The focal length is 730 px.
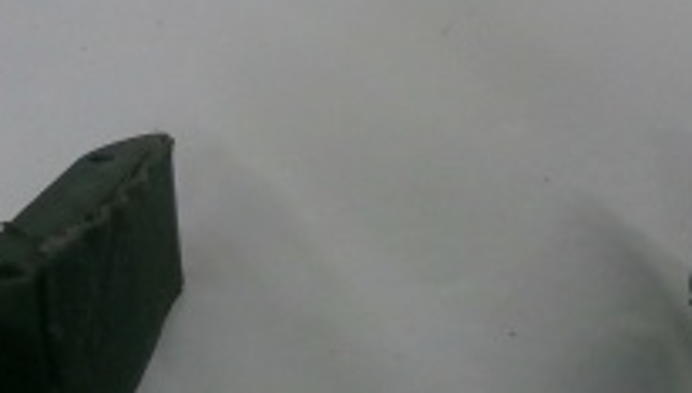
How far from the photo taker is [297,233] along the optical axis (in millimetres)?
113

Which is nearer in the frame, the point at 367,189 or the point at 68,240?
the point at 68,240

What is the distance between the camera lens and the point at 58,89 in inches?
4.71

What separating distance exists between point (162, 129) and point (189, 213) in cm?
1.5

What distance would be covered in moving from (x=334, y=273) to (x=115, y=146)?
0.039 metres

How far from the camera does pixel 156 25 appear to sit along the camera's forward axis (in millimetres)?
125

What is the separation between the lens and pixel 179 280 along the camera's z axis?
11.0 centimetres

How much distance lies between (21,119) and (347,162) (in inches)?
2.08

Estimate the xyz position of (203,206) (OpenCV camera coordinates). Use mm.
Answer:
(-22, 1, 114)

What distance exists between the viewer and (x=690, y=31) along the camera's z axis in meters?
0.131

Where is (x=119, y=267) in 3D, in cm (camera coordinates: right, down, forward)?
(-2.4, 0.7, 7.7)

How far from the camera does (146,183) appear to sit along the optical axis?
0.084 metres

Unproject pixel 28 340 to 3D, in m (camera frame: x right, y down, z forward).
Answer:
(-0.027, 0.012, 0.065)

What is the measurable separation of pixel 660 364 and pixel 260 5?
8.7 cm

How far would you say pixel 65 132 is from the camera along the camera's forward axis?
0.384 feet

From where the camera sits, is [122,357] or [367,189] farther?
[367,189]

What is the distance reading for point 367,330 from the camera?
0.357 ft

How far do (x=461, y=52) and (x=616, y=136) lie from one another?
1.18 inches

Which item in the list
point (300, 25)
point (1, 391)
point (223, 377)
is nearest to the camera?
point (1, 391)

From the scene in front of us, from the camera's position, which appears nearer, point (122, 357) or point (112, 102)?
point (122, 357)

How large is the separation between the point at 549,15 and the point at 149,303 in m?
0.087

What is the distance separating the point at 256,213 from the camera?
0.114 m

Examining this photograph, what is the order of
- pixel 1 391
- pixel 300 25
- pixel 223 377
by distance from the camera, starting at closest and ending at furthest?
1. pixel 1 391
2. pixel 223 377
3. pixel 300 25
